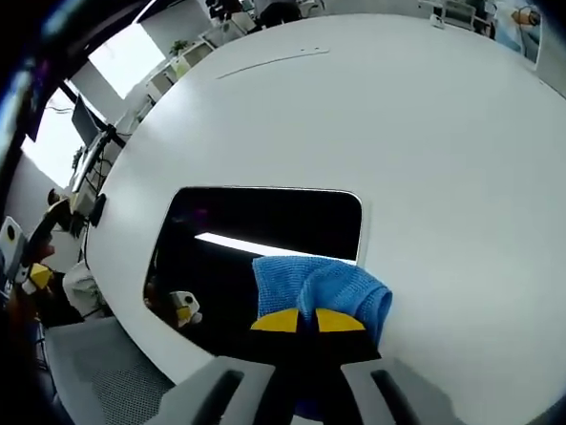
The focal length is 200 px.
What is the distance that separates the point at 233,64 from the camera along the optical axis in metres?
0.45

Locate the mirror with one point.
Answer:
(267,226)

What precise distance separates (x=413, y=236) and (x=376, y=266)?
37mm

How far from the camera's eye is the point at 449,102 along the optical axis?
0.540ft

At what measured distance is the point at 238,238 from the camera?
0.574ft

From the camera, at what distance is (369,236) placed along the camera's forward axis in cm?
13.8

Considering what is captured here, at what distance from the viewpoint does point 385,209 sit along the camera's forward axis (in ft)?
0.47

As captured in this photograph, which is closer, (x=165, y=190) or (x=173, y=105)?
(x=165, y=190)

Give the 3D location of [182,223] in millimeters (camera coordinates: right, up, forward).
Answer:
(-117, -11, 214)

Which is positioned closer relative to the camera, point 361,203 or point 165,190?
point 361,203

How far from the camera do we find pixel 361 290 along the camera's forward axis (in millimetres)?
107

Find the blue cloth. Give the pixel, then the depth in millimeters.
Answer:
[319,286], 114 millimeters

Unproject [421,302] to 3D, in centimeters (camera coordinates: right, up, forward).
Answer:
(9.5, -6.2, 10.4)

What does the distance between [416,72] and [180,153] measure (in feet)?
1.35

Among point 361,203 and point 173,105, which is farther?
point 173,105

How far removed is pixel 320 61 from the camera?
0.29m

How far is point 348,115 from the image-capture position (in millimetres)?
200

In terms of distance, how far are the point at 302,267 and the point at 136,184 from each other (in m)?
0.40

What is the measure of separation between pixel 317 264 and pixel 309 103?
0.676ft
